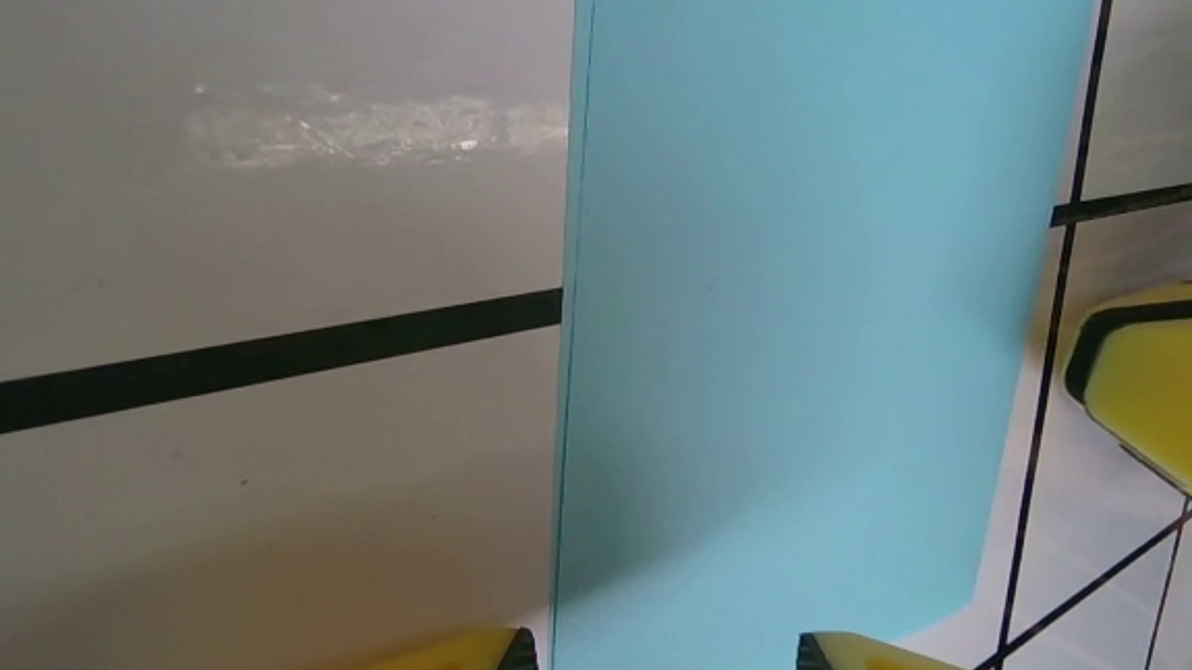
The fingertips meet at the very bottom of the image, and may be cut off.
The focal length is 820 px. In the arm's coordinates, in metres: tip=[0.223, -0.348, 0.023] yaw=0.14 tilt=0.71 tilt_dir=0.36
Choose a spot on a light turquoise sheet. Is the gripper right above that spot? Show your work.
Light turquoise sheet: at (832, 52)
Going straight down, the gripper lands at: (594, 609)
Error right in the picture ~ 0.038 m
Error up in the picture ~ 0.066 m
Picture right, in the arm's axes = (cos(yaw), sin(yaw)) = (cos(0.14), sin(0.14)) = (0.990, 0.140)
Picture up, in the arm's axes = (-sin(yaw), cos(yaw)) = (-0.140, 0.990)
Move = error right * picture right + error up * picture up = 0.038 * (0.990, 0.140) + 0.066 * (-0.140, 0.990) = (0.028, 0.071) m
New position = tip + move = (0.223, -0.348) + (0.028, 0.071) = (0.251, -0.277) m
Distance to move = sqrt(0.028**2 + 0.071**2) = 0.076 m
Lined up (within 0.02 m)? 0.076 >= 0.02, so no
